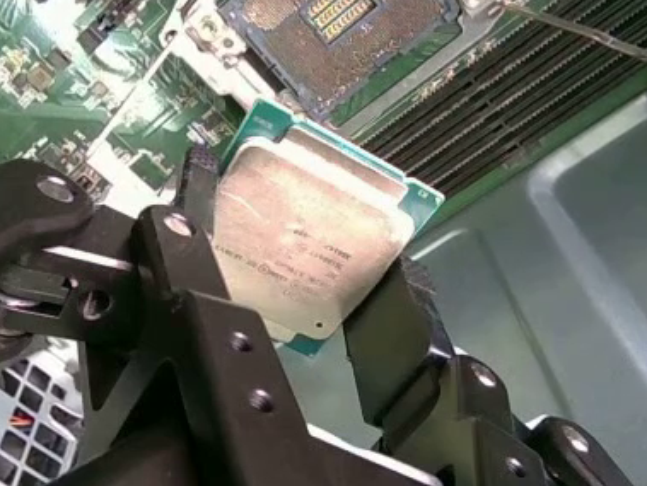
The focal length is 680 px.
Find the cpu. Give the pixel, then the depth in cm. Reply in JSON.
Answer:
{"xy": [308, 244], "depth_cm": 15.1}

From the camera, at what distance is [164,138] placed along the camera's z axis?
0.794 feet

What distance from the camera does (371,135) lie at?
24.5 cm

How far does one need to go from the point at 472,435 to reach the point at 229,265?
0.222 ft

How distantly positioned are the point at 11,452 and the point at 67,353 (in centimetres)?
6.2

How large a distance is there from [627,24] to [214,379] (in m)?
0.205

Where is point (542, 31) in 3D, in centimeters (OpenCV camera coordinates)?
(7.1, -6.9, 23.1)

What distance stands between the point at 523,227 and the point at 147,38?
142 mm

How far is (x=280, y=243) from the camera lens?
0.151 meters

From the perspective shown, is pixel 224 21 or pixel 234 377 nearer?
pixel 234 377

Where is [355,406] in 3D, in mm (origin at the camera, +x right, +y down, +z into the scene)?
(11, 57, 235)

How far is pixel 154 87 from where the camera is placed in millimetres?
231

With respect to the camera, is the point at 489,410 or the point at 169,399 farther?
the point at 489,410

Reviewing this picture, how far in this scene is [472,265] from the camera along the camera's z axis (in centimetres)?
24.5

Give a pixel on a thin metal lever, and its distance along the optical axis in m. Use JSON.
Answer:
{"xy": [594, 34], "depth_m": 0.192}

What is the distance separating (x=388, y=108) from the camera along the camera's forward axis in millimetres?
240

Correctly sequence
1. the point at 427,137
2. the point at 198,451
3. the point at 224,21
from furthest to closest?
the point at 427,137, the point at 224,21, the point at 198,451

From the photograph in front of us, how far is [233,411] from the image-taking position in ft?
0.256

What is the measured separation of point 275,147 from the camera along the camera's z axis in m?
0.143
